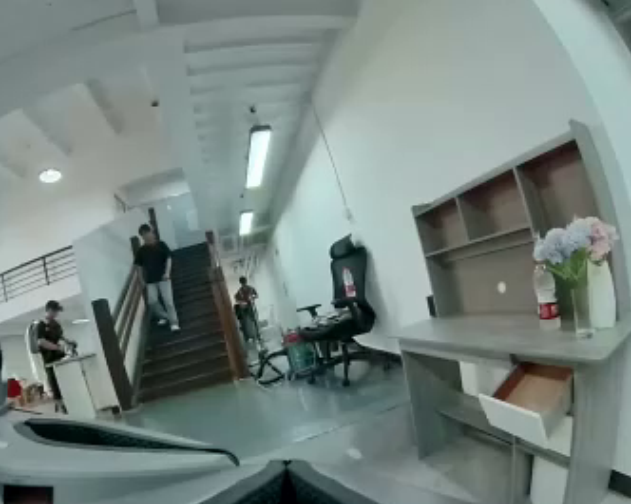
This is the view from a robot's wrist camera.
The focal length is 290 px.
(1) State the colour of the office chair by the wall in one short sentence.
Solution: The office chair is black.
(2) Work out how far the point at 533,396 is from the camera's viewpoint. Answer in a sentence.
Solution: The z-distance from the camera to the point at 533,396 is 0.63 m.
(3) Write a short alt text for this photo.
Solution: Tilted view of a desk, office chair and people near stairs
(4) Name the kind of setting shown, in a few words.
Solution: Large indoor room with a staircase
